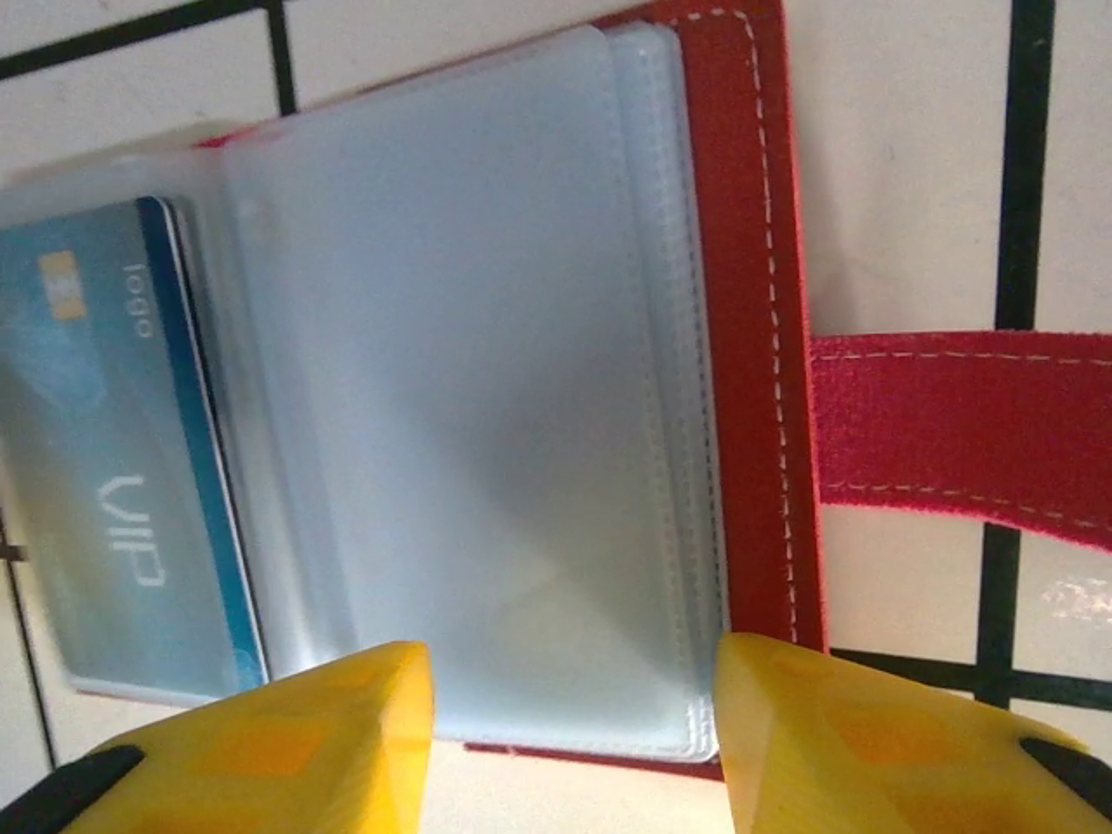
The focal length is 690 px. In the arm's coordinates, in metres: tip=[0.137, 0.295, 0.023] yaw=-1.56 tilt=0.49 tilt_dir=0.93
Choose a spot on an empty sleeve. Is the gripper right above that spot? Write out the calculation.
Empty sleeve: at (469, 381)
Where the gripper would land: (579, 666)
Offset right in the image ≈ -0.016 m
Offset up in the image ≈ 0.040 m
Image right, in the arm's axes = (cos(yaw), sin(yaw)) = (cos(-1.56), sin(-1.56)) = (0.011, -1.000)
Image up, in the arm's axes = (-sin(yaw), cos(yaw)) = (1.000, 0.011)
Move = offset right · image right + offset up · image up = -0.016 · (0.011, -1.000) + 0.040 · (1.000, 0.011) = (0.040, 0.016) m
New position = tip + move = (0.137, 0.295) + (0.040, 0.016) = (0.177, 0.311) m
Length of the move = √(0.040² + 0.016²) = 0.043 m
Lined up (within 0.02 m)? 0.043 ≥ 0.02, so no
